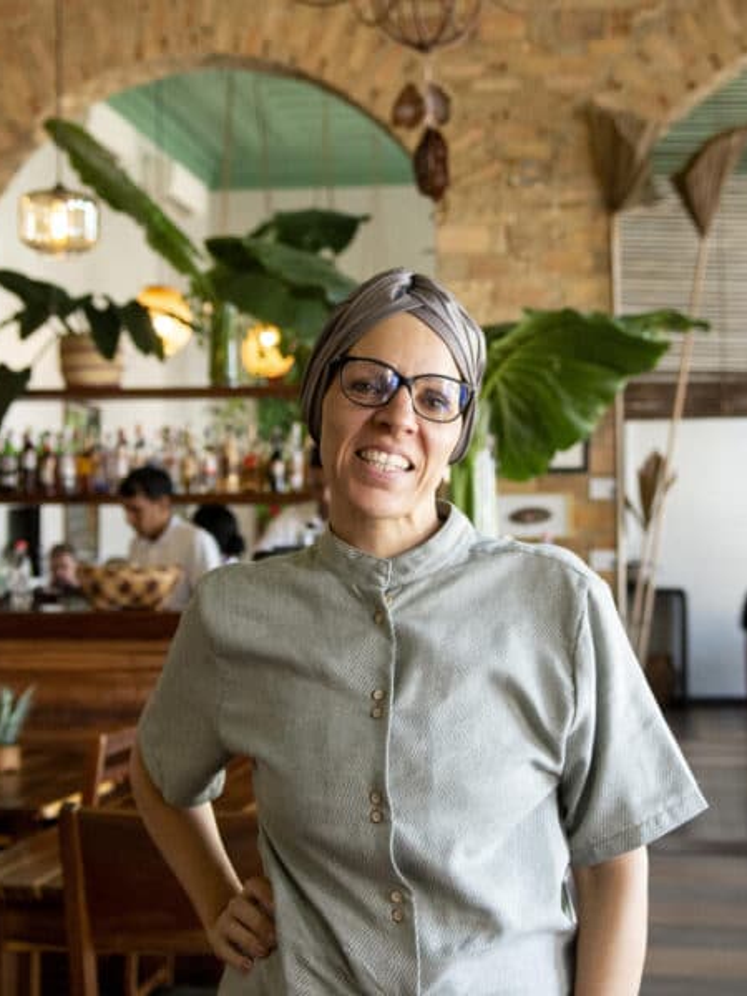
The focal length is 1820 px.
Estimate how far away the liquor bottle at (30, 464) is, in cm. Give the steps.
Edges: (27, 433), (29, 495)
Physical size: about 31.5 cm
Size in the image = sqrt((29 - 27)^2 + (495 - 433)^2) = 62 px
Depth = focal length * physical size / size in the image = 1820 * 31.5 / 62 = 924.7 cm
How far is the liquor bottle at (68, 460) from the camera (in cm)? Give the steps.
Edges: (63, 432), (69, 500)
Physical size: about 34.1 cm
Size in the image = sqrt((69 - 63)^2 + (500 - 432)^2) = 68 px
Depth = focal length * physical size / size in the image = 1820 * 34.1 / 68 = 912.7 cm
